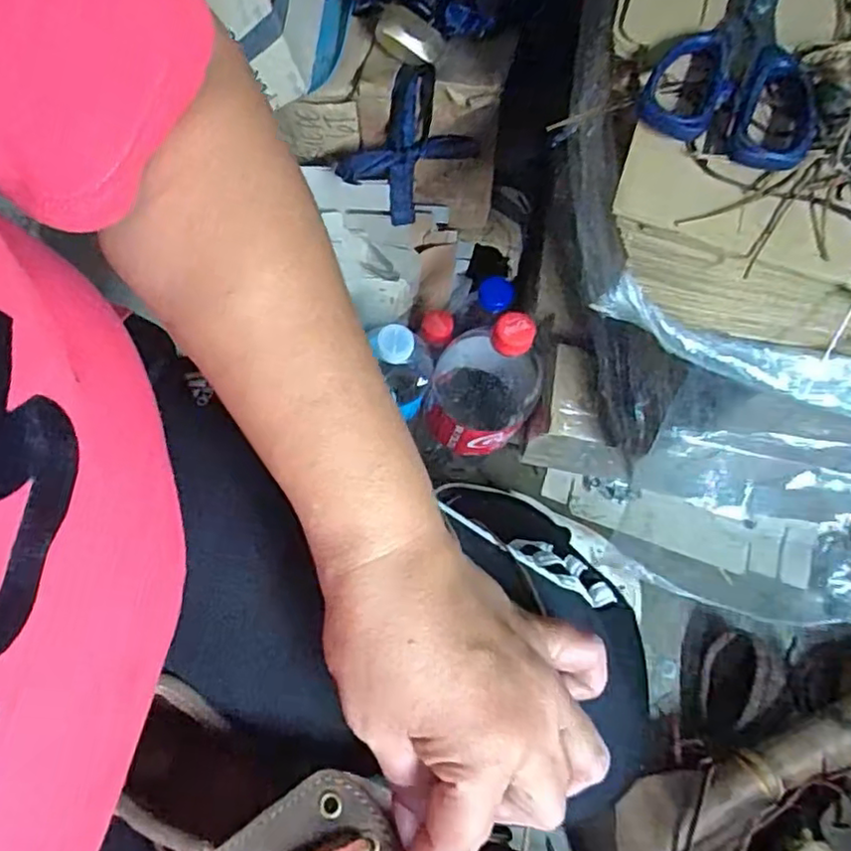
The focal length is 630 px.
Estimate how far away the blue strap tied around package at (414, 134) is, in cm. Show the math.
Opposite edges: (432, 66), (336, 176)
True size ≈ 11.7 cm
Size in the image = sqrt((432 - 336)^2 + (176 - 66)^2) = 146 px
Distance = focal length * true size / size in the image = 630 * 11.7 / 146 = 50.5 cm
